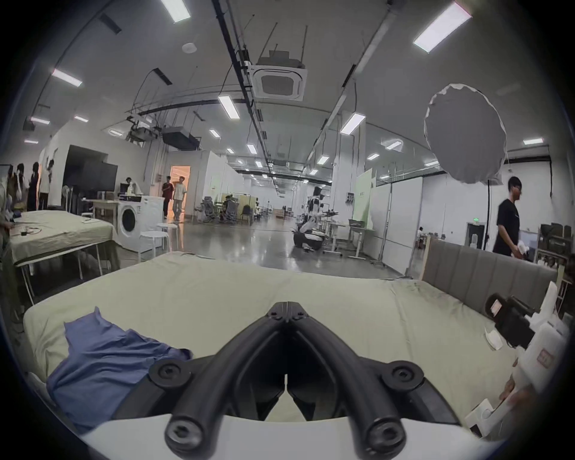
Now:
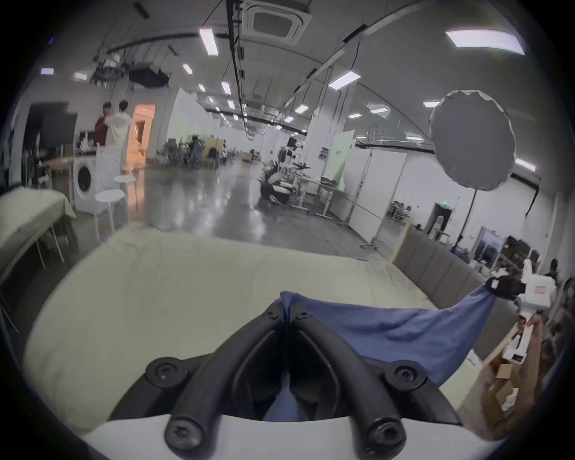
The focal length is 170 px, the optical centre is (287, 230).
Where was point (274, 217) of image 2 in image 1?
[308, 262]
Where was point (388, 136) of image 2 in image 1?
[408, 168]
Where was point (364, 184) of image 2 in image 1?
[391, 219]
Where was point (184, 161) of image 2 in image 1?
[220, 217]
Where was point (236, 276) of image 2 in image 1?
[263, 288]
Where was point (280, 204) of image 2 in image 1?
[313, 251]
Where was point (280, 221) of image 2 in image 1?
[314, 264]
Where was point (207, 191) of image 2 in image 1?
[244, 243]
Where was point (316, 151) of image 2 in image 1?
[342, 198]
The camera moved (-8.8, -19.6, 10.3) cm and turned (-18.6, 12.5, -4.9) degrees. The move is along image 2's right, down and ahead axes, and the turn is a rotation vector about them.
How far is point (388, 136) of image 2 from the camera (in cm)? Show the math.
In image 1: (408, 168)
Lens distortion: too large to triangulate
Depth: about 636.4 cm
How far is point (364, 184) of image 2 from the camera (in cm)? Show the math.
In image 1: (391, 219)
Lens distortion: too large to triangulate
Depth: about 327.4 cm
